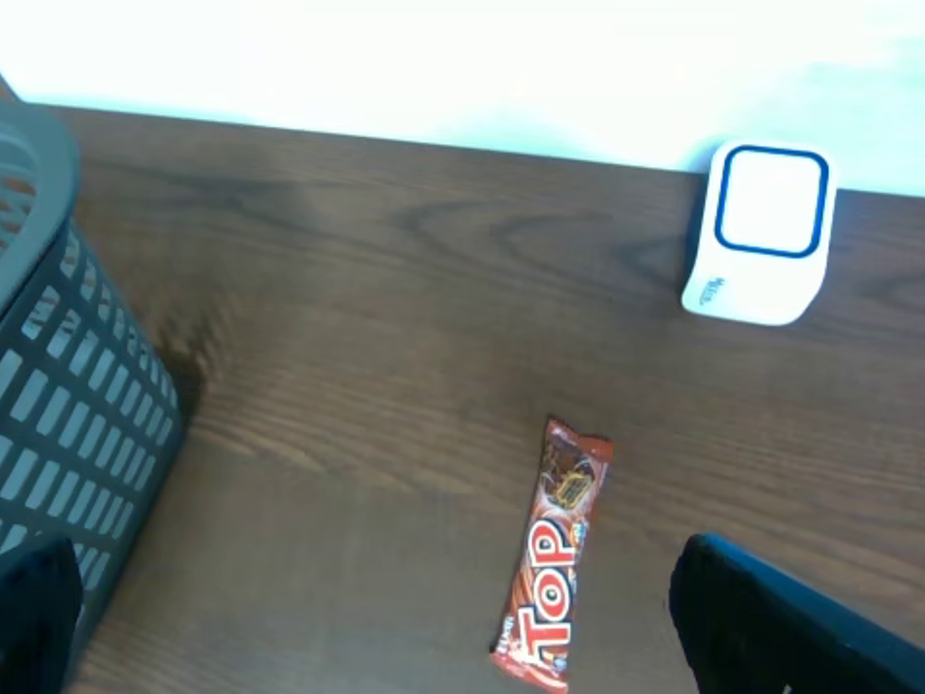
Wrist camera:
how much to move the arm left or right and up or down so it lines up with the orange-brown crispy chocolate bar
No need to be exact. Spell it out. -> eleven centimetres to the right; twenty-eight centimetres down
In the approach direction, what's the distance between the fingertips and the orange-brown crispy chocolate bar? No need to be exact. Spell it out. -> twenty-two centimetres
